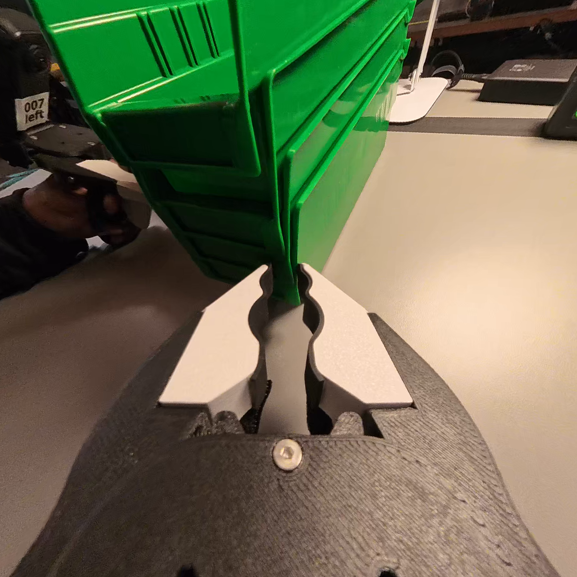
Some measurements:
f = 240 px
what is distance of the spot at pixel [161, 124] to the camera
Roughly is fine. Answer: Looks like 10 centimetres.
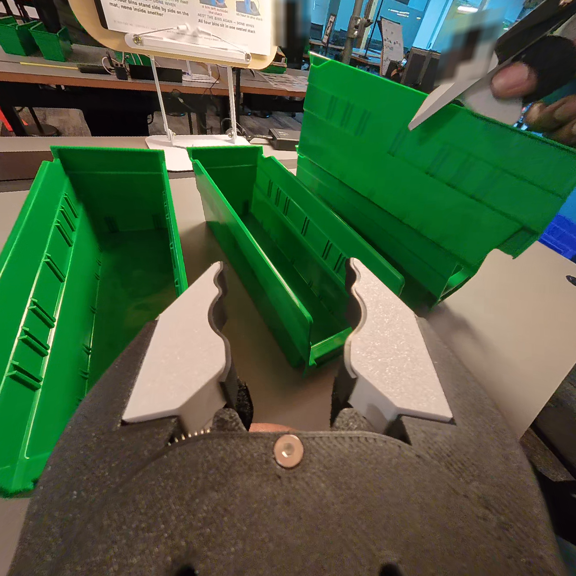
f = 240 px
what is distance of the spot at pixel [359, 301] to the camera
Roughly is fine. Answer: Looks like 10 centimetres.
